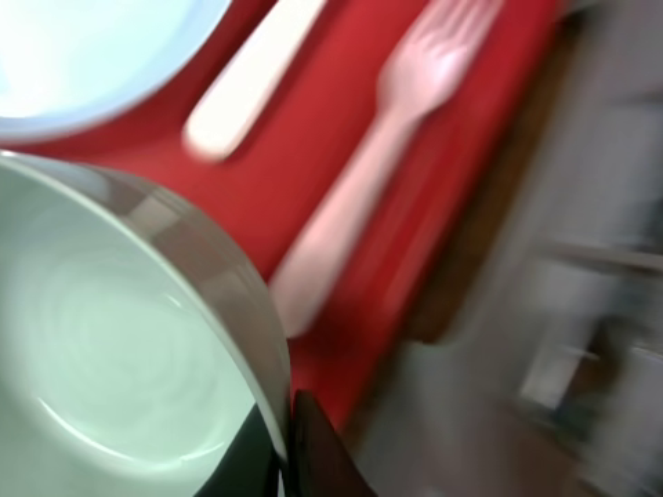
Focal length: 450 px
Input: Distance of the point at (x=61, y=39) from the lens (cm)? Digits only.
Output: 16.2
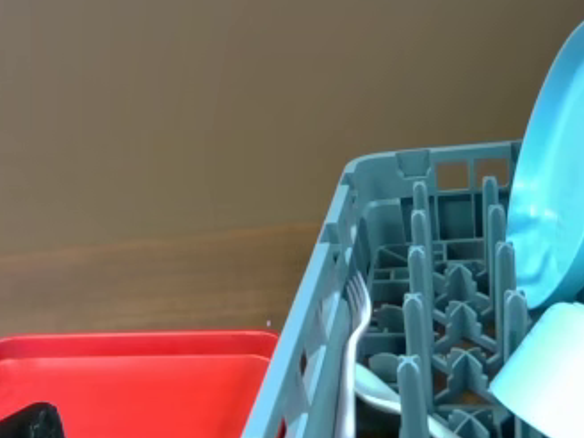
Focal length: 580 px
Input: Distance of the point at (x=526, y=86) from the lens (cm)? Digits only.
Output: 55.0
